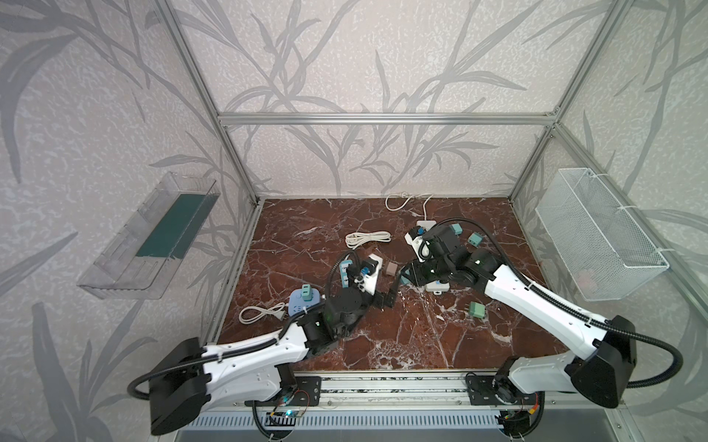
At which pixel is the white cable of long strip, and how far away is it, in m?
(430, 195), 1.256 m
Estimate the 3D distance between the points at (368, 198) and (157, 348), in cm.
89.0
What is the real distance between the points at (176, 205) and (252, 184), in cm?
46.7
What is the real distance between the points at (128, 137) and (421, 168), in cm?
95.4
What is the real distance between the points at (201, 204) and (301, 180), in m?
0.55
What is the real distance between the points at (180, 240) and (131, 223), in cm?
13.6
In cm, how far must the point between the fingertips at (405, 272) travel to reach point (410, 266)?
10.6
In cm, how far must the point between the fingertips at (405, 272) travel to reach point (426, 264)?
11.9
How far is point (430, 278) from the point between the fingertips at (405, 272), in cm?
12.1
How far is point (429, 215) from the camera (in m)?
1.19
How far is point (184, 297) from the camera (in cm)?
83.4
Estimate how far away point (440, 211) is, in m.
1.20
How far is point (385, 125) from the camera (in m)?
1.02
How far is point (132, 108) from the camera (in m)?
0.65
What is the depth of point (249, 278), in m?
0.99
